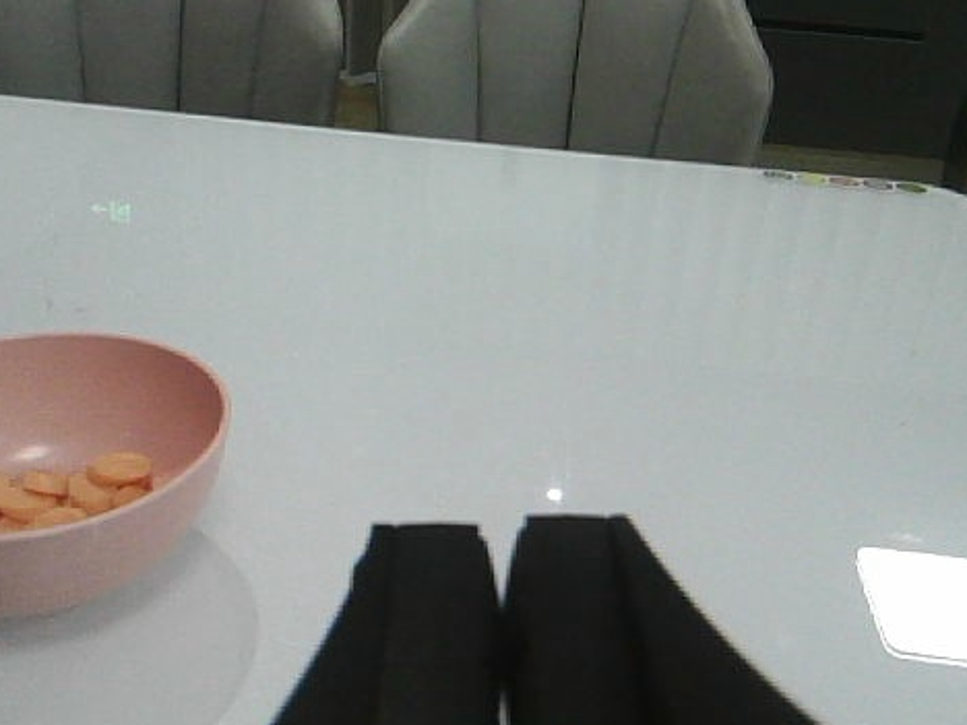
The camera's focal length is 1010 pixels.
> On which side, left or right, of the fingers is the pink bowl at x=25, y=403?
left
> if the hand moves 50 cm straight ahead, does it still fall short of the pink bowl
Yes or no?
No
